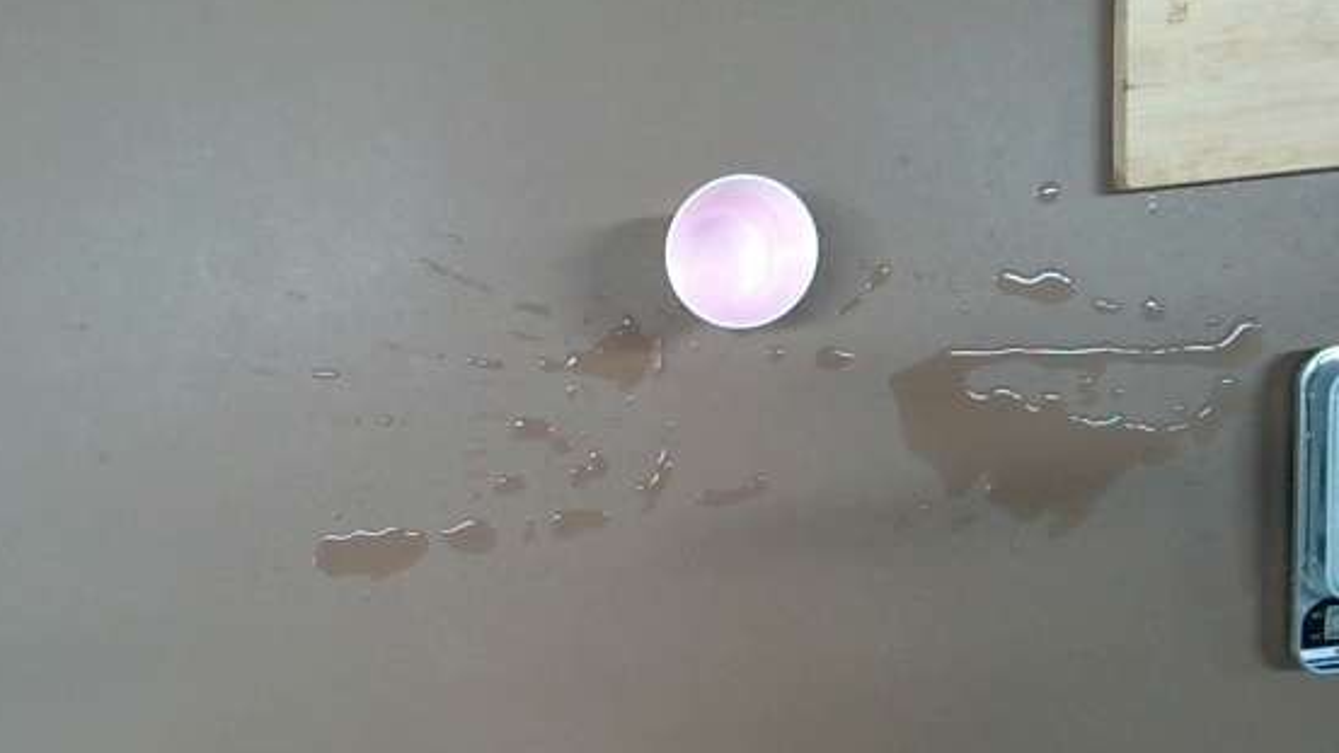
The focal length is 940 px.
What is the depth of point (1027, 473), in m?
0.579
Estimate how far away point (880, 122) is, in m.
0.538
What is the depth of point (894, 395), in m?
0.572
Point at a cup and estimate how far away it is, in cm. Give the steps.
Position in the image: (739, 248)
Endpoints: (740, 175), (740, 330)
Apparent size = 330 − 175 = 155 px
Physical size ≈ 7.8 cm
Depth = focal length × physical size / apparent size = 940 × 7.8 / 155 = 47.3 cm
